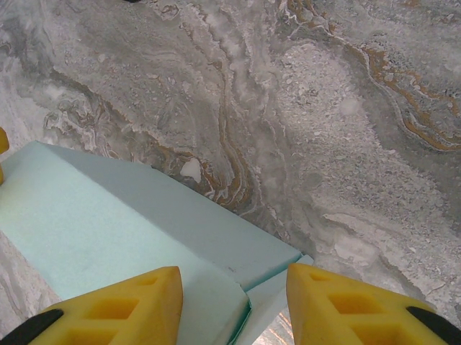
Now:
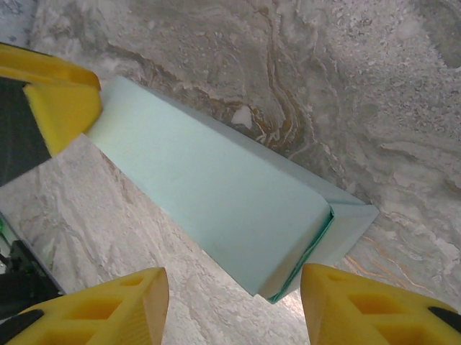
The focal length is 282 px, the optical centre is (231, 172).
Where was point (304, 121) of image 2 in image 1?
[252, 182]
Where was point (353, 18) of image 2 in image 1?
[301, 87]
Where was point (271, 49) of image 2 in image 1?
[223, 104]
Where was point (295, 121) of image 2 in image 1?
[244, 180]
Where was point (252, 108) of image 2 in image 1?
[202, 162]
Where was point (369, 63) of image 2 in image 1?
[314, 133]
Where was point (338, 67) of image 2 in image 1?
[287, 132]
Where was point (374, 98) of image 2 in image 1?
[319, 168]
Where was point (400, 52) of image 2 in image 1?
[342, 127]
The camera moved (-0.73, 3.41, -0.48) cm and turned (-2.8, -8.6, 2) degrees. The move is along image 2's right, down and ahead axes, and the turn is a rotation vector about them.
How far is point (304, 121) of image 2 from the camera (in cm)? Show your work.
Match in image 1: (252, 182)
Lens distortion: small
With the camera's turn undone = (252, 182) rotated by (2.8, 8.6, -2) degrees = (295, 167)
Parallax in y = 167 - 121 = 46 px
Pixels from centre = 167 - 172 = -5 px
Depth = (focal length * move down - pixels from centre * move ahead) / parallax = (282 * 3.41 - (-5) * (-0.48)) / 46 = (961.62 - 2.4) / 46 = 959.22 / 46 = 20.9 cm
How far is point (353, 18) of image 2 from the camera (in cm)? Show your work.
Match in image 1: (301, 87)
Lens distortion: small
With the camera's turn undone = (301, 87) rotated by (2.8, 8.6, -2) degrees = (346, 64)
Parallax in y = 64 - 18 = 46 px
Pixels from centre = 64 - 172 = -108 px
Depth = (focal length * move down - pixels from centre * move ahead) / parallax = (282 * 3.41 - (-108) * (-0.48)) / 46 = (961.62 - 51.84) / 46 = 909.78 / 46 = 19.8 cm
